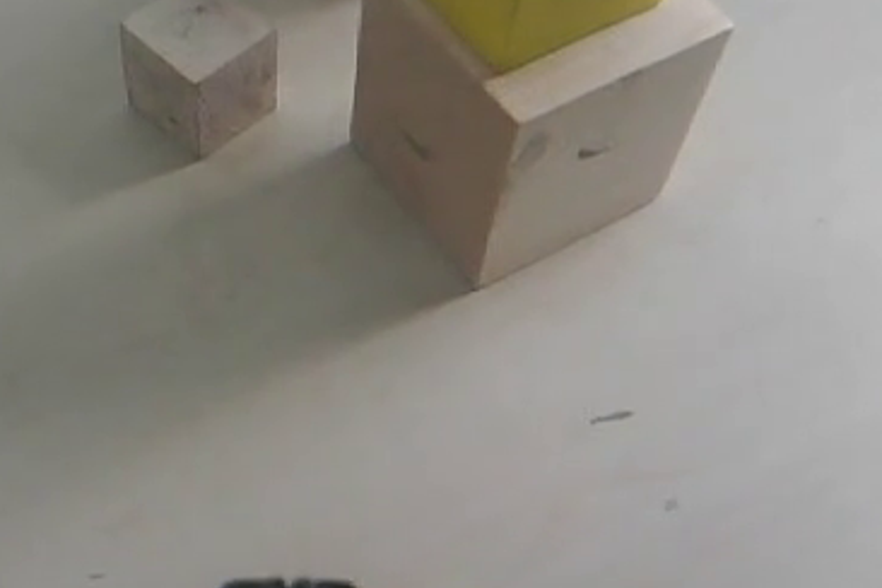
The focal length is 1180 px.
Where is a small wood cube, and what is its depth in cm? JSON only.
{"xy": [198, 56], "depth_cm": 40.3}
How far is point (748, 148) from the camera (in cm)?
43.5
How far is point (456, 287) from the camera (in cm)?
40.0
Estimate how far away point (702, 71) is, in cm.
36.4
